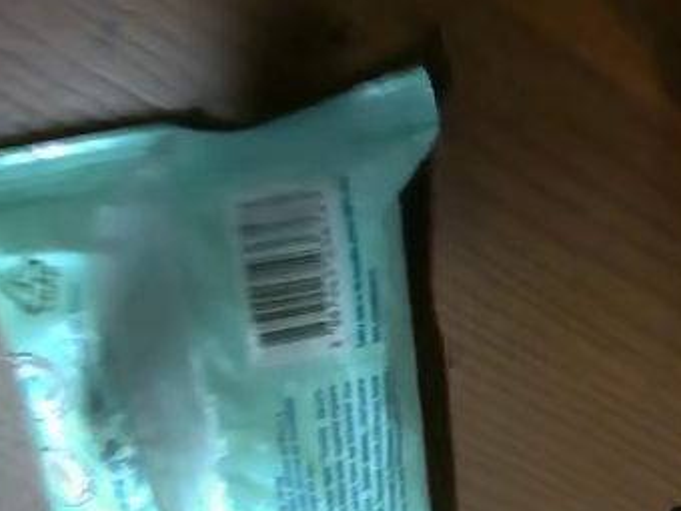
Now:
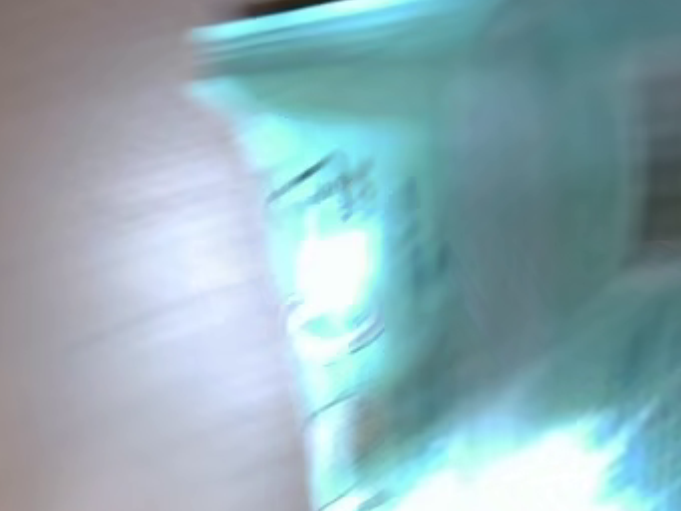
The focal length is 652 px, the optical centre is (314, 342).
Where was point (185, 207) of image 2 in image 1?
hidden
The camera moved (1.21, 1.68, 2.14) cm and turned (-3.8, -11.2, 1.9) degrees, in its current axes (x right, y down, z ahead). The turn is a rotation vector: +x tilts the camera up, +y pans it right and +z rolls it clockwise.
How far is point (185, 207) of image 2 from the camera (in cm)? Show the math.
Match in image 1: hidden, so can't triangulate
Depth ≈ 11.8 cm
